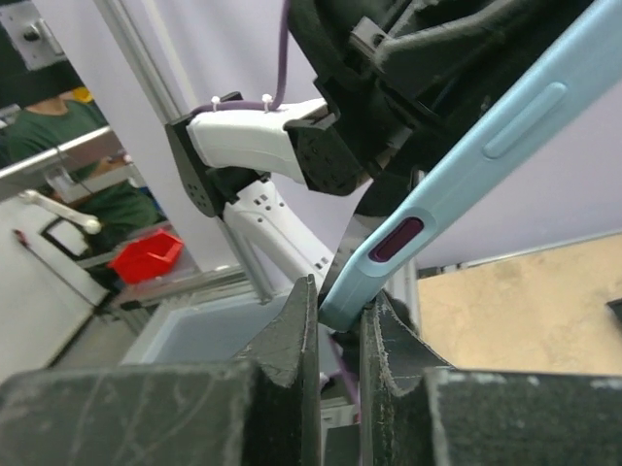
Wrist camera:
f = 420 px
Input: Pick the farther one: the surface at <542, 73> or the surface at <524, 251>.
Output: surface at <524, 251>
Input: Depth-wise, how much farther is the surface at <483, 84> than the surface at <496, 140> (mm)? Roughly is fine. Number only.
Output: 56
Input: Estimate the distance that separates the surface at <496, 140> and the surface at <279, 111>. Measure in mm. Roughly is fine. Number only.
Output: 322
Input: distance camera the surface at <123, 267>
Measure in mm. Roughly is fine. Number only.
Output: 1261
